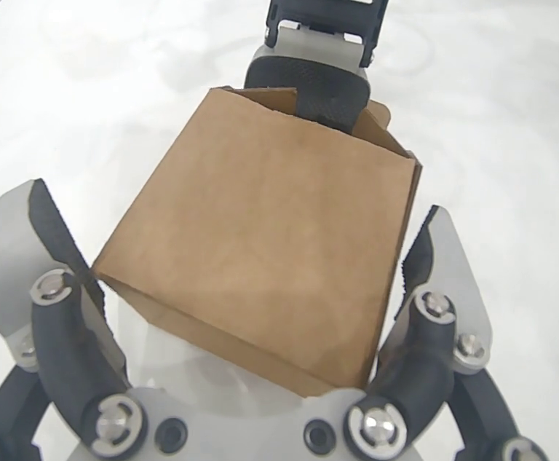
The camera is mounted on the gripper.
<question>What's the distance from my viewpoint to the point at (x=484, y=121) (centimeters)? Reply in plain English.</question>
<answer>Relative to the camera, the point at (x=484, y=121) sits at a depth of 24.7 cm.</answer>
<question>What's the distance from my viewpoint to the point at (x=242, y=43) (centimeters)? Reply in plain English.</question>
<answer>Relative to the camera, the point at (x=242, y=43) sits at a depth of 25.4 cm.</answer>
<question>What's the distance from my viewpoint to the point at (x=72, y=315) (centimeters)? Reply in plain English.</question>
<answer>Relative to the camera, the point at (x=72, y=315) sits at a depth of 7.6 cm.</answer>
